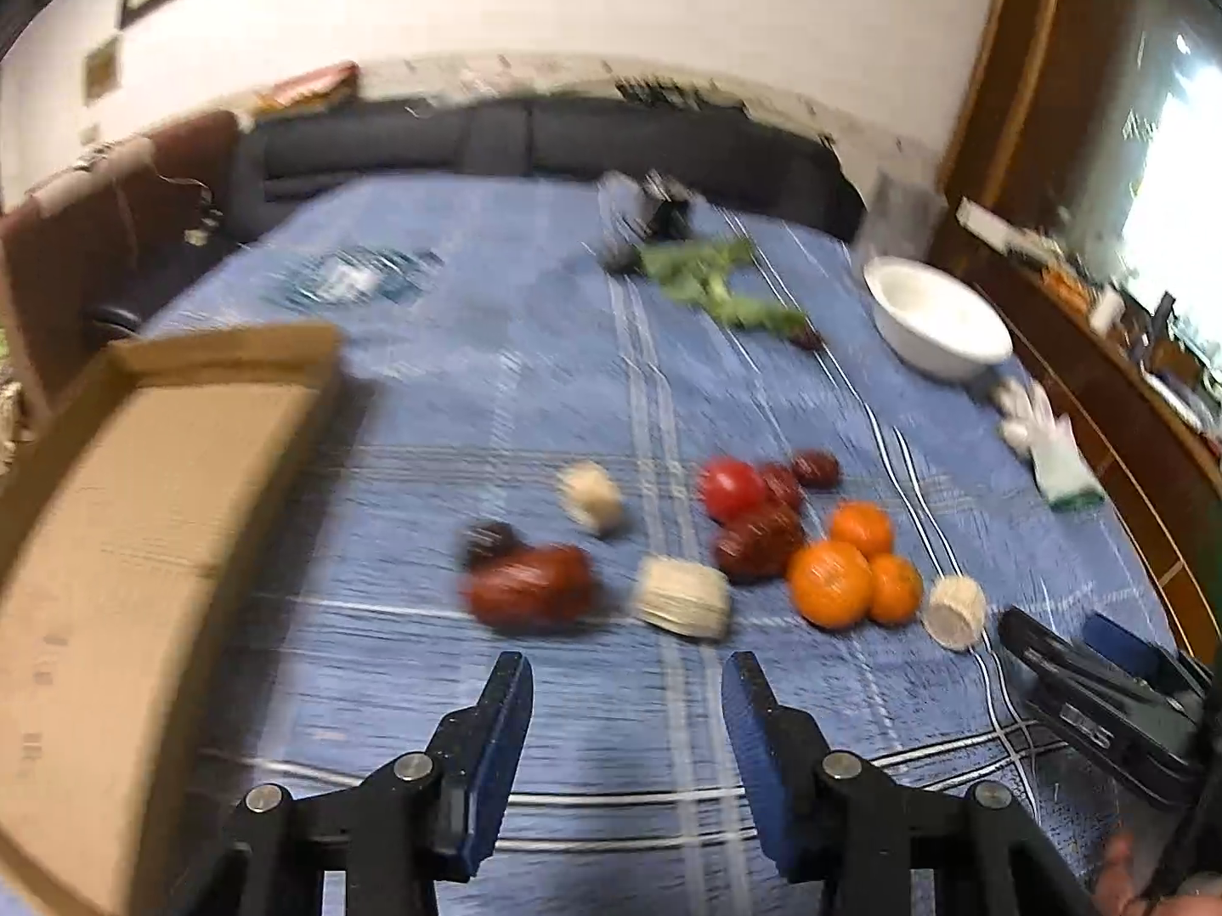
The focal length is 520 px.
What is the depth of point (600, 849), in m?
0.141
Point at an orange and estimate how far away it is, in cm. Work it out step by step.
Pixel: (826, 575)
Endpoints: (829, 540), (829, 629)
Span in the image = 629 - 540 = 89 px
Physical span ≈ 3.6 cm
Depth = focal length · physical span / span in the image = 520 · 3.6 / 89 = 21.0 cm
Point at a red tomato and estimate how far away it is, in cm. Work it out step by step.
Pixel: (732, 488)
Endpoints: (701, 499), (757, 471)
Span in the image = √((757 - 701)² + (499 - 471)²) = 63 px
Physical span ≈ 2.9 cm
Depth = focal length · physical span / span in the image = 520 · 2.9 / 63 = 23.9 cm
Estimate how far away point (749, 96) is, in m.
1.065
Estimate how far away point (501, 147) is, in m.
1.017
